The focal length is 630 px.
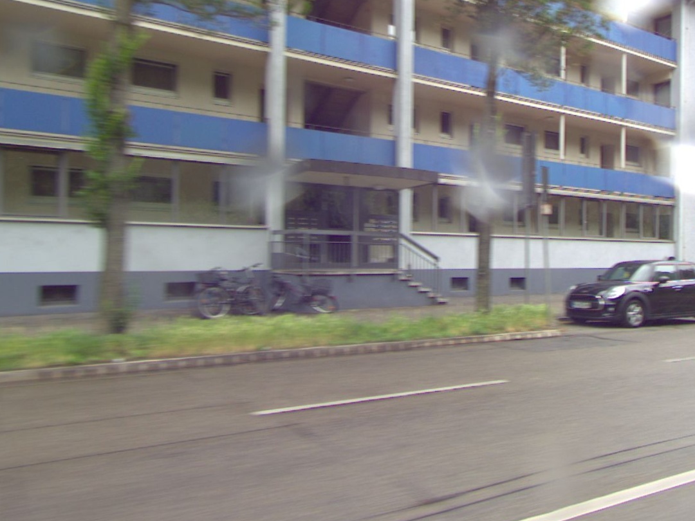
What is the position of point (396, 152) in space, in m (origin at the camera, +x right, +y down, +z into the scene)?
(1.35, -2.85, 17.20)

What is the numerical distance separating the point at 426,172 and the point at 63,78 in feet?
28.0

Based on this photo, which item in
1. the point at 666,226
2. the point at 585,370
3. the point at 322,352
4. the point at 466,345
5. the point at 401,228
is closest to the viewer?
the point at 585,370

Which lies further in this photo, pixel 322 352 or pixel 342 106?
pixel 342 106

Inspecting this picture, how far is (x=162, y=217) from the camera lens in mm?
14169

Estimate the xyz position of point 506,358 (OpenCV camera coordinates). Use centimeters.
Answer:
(221, 130, 869)

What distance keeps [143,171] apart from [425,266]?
309 inches

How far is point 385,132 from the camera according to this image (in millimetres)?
18710

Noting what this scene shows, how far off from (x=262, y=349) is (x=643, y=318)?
9.23m

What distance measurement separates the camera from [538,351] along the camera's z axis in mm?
9316

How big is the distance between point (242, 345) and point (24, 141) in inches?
265

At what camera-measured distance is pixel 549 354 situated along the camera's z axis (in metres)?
9.06

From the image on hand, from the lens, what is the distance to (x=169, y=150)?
46.2 ft

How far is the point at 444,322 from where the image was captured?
1152 centimetres

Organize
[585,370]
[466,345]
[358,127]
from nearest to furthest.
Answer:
1. [585,370]
2. [466,345]
3. [358,127]

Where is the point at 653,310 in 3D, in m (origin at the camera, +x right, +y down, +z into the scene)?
(6.78, 1.06, 13.68)

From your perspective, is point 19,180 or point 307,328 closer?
point 307,328

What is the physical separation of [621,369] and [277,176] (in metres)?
9.60

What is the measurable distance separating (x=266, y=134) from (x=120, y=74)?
6334 millimetres

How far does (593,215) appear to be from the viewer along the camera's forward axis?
78.8 ft

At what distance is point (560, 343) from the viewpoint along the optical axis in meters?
10.2

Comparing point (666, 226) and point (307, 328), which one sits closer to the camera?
point (307, 328)

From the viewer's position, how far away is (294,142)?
1574 centimetres
